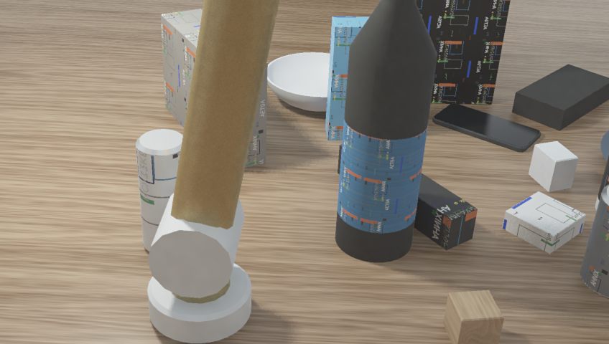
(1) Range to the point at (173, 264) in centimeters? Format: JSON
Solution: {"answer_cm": 73.2}
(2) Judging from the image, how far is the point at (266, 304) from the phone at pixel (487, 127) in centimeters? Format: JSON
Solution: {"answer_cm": 49.8}
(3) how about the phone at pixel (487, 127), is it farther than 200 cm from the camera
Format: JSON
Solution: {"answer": false}
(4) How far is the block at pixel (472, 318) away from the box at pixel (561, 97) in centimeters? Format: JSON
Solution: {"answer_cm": 55.7}
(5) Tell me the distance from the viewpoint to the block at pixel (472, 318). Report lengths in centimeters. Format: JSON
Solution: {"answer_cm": 75.9}
